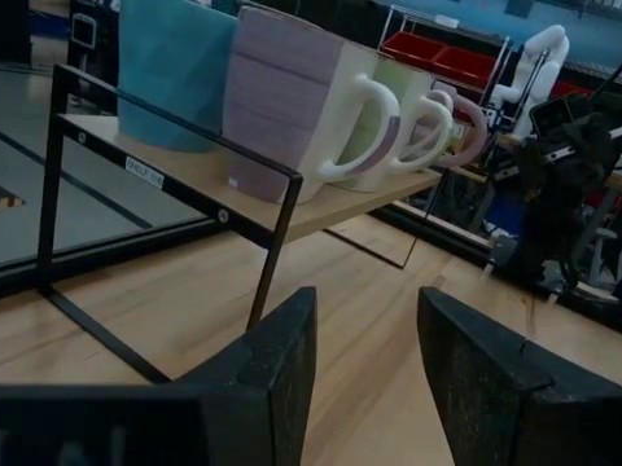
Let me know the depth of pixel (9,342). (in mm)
About 300 mm
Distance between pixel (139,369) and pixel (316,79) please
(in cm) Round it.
About 24 cm
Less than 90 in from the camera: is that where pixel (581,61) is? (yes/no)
No
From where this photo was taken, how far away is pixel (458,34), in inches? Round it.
About 168 in
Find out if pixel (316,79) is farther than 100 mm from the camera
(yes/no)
Yes
